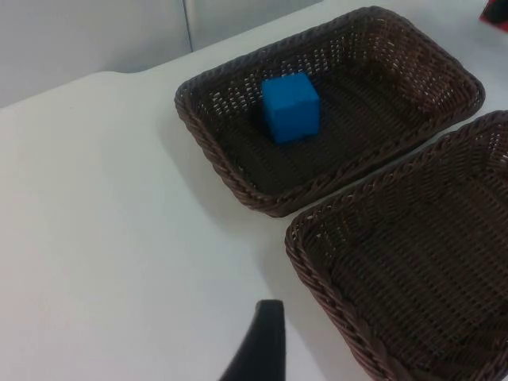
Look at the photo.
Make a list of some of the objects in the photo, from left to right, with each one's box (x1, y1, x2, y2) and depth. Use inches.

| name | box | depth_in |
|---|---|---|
| brown wicker basket | [175, 7, 484, 217] | 23.2 |
| blue cube | [261, 73, 320, 144] | 19.9 |
| brown wicker basket | [286, 112, 508, 381] | 18.2 |

